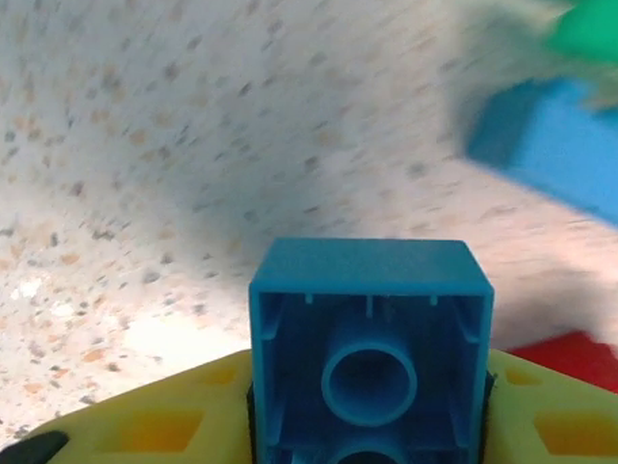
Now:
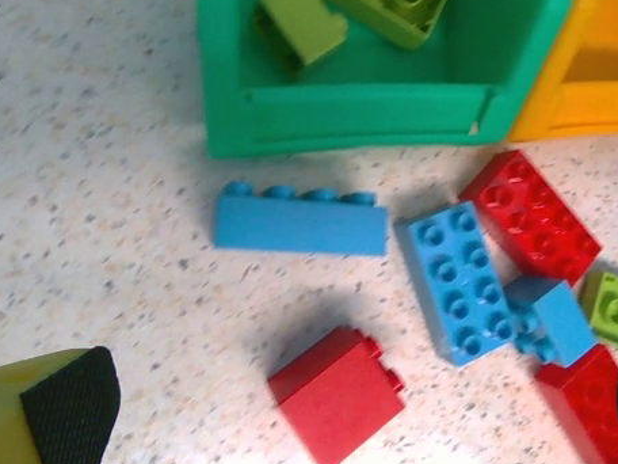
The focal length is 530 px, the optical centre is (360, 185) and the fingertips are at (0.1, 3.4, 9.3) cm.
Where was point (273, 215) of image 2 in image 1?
[600, 152]
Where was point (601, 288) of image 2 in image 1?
out of view
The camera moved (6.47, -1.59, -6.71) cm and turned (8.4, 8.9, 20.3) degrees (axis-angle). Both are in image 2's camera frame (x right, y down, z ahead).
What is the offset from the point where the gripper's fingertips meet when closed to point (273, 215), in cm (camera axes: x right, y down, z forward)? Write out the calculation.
Match in image 1: (600, 152)
Lens distortion: small
Corrected for the turn = (600, 152) rotated by (-8.4, -8.9, -20.3) degrees = (495, 166)
Disparity in x = 495 - 273 = 222 px
Pixels from centre = 495 - 360 = 135 px
Depth = (focal length · move right - pixels from centre · move ahead) / disparity = (530 · 6.47 - 135 · (-6.71)) / 222 = (3429.1 - (-905.85)) / 222 = 4334.95 / 222 = 19.5 cm
Right of the camera = (x - centre x) · depth / focal length = (273 - 360) · 19.5 / 530 = -3.2 cm
Down from the camera = (y - centre y) · depth / focal length = (215 - 185) · 19.5 / 530 = 1.1 cm
From the fingertips = (right, down, depth) - fingertips = (-3.2, 1.1, 19.5) - (0.1, 3.4, 9.3) = (-3.3, -2.3, 10.2) cm
Is that point where the fingertips would close? no
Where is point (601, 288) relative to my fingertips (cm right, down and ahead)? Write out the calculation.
Match in image 1: out of view, so can't triangulate
Depth by eye ≈ 25.2 cm
Right of the camera = (x - centre x) · depth / focal length = (601 - 360) · 25.2 / 530 = 11.5 cm
Down from the camera = (y - centre y) · depth / focal length = (288 - 185) · 25.2 / 530 = 4.9 cm
From the fingertips = (right, down, depth) - fingertips = (11.5, 4.9, 25.2) - (0.1, 3.4, 9.3) = (11.4, 1.5, 15.9) cm
Is that point where the fingertips would close? no
